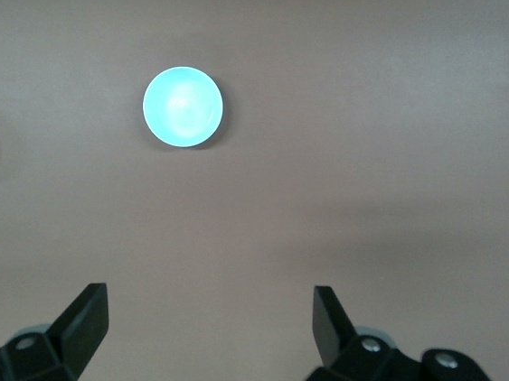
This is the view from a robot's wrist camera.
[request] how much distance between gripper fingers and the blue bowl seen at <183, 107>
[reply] About 44 cm.
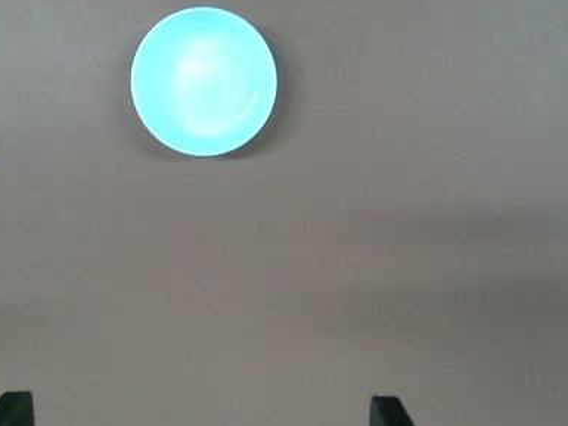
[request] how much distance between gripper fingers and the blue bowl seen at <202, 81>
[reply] About 38 cm.
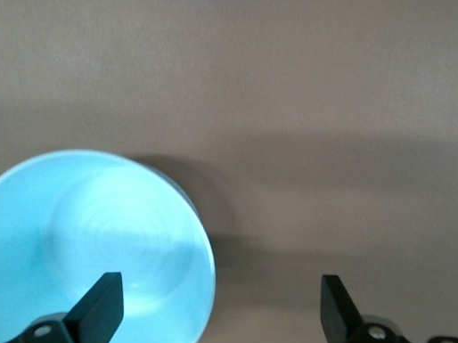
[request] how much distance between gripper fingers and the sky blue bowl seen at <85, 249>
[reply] About 9 cm.
